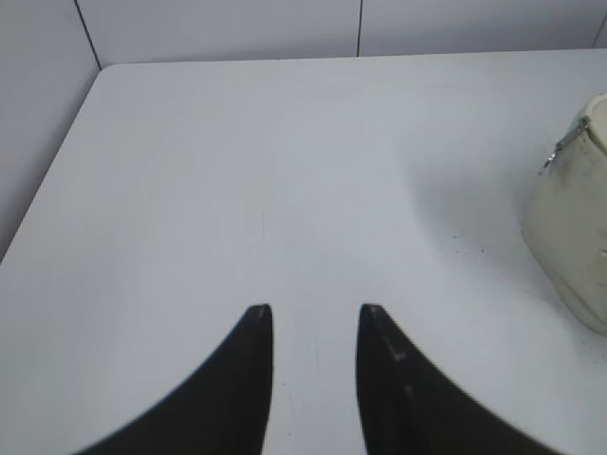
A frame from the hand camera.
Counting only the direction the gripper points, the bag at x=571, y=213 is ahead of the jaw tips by 9.9 in.
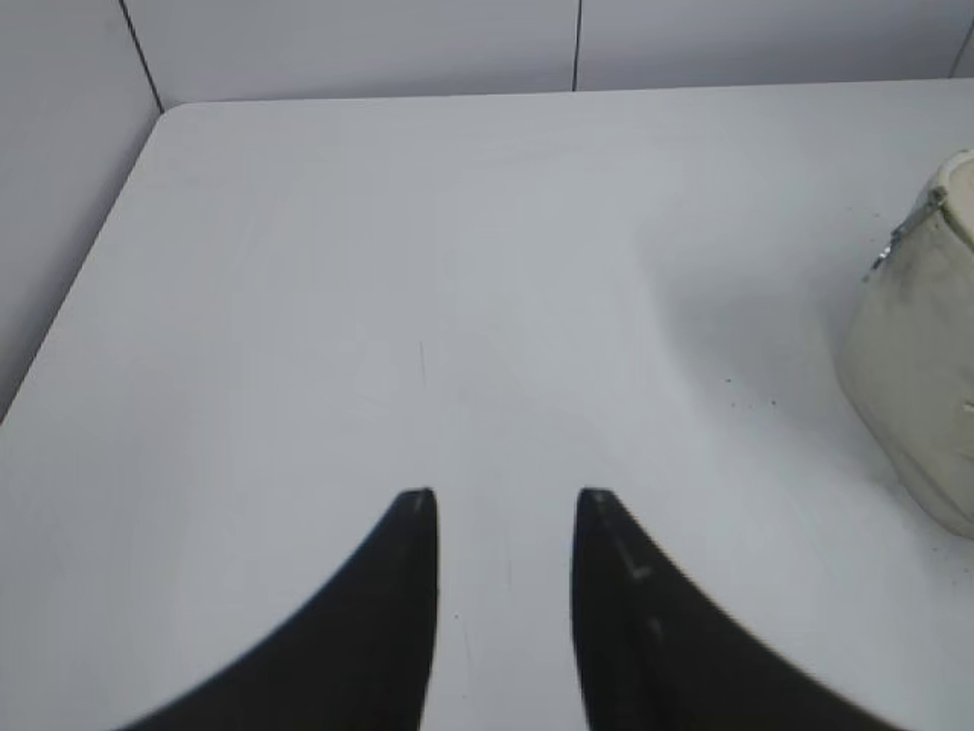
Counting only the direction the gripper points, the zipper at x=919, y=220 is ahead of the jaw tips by 10.3 in.
